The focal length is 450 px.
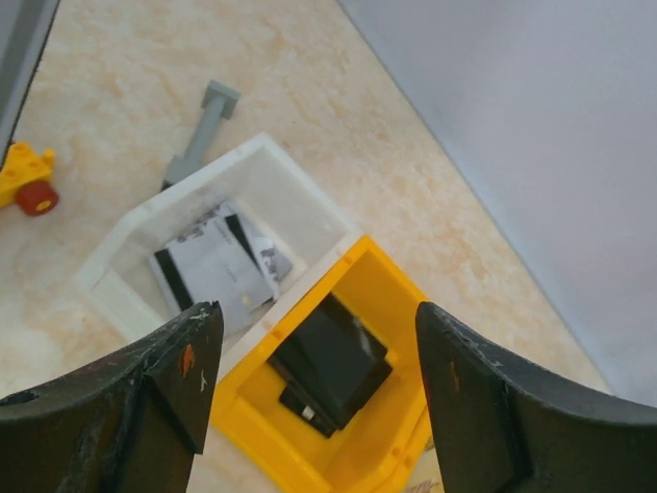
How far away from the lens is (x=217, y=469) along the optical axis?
12.49 inches

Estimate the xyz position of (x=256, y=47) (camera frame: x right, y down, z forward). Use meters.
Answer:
(-0.087, -0.240, 0.544)

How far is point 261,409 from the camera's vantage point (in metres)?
0.345

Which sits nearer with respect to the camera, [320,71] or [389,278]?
[389,278]

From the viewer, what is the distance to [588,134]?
1.685 ft

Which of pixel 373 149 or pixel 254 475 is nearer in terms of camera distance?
pixel 254 475

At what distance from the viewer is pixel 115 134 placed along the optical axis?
15.81 inches

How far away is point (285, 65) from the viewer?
554 mm

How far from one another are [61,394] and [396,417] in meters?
0.289

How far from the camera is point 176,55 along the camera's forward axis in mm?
479

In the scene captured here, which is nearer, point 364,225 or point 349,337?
point 349,337

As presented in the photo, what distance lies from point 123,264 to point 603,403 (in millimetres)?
319

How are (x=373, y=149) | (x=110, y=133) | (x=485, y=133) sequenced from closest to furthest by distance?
(x=110, y=133), (x=373, y=149), (x=485, y=133)

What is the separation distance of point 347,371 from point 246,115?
28.7 centimetres

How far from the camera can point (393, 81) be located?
64.8 centimetres

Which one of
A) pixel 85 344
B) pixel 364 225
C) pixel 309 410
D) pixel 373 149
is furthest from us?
pixel 373 149

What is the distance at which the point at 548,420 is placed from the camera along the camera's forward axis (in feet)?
0.209

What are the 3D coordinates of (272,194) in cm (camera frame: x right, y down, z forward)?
(-5.0, -4.6, 39.8)

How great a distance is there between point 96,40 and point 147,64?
0.050 metres

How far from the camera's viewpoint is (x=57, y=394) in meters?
0.075

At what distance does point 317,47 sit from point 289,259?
0.330m

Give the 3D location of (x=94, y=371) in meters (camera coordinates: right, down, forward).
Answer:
(-0.047, 0.025, 0.089)

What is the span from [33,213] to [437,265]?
1.292 feet
